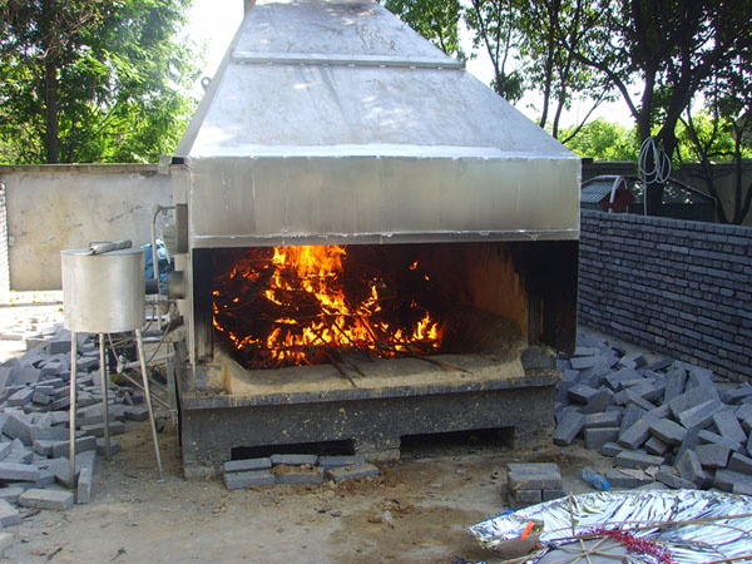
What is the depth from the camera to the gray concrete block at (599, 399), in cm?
602.3
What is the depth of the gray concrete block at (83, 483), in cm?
468.8
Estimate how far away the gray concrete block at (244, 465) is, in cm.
496.9
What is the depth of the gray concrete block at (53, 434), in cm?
553.9
